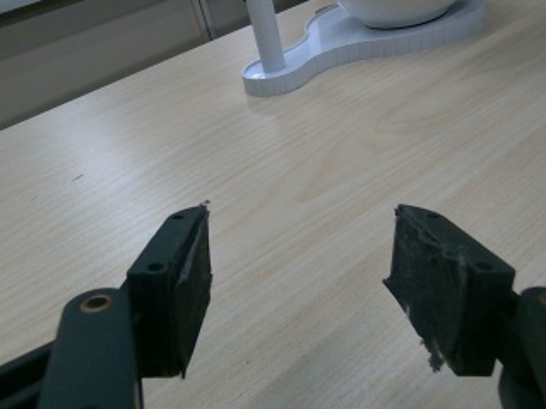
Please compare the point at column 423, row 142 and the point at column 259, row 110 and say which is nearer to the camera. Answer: point at column 423, row 142
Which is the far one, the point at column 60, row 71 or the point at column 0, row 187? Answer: point at column 60, row 71
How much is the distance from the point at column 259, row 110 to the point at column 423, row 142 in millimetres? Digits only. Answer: 129
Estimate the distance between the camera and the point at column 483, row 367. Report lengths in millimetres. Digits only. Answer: 72
